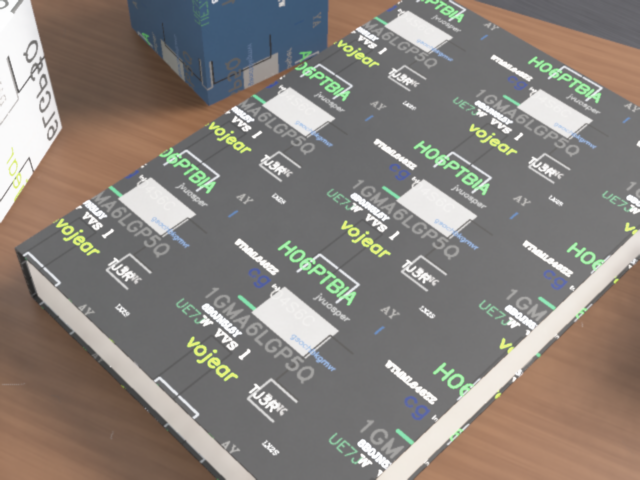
Query: is the camera less than 20 centimeters away from the spot at pixel (226,440)
Result: no
Query: Please estimate how far the spot at pixel (426,100) lies from the spot at pixel (518,125). (in cm) No need to be exact. Tell me briefly.
Result: Somewhere around 4 centimeters.
Query: Tell me the distance from the viewpoint to the spot at pixel (426,100). (in cm) No need to be exact. Answer in a sentence.
Result: That's 43 centimeters.
Query: The spot at pixel (68,277) is how far from the camera? (in cm) No need to be exact. Tell me briefly.
Result: Approximately 37 centimeters.
Query: Does the spot at pixel (48,247) sit beyond the 53 centimeters mark from the camera?
Result: no
Query: The spot at pixel (206,293) to the spot at pixel (68,277), how far? (in cm) No need to be exact. Tell me briefly.
Result: Around 5 centimeters, point to point.
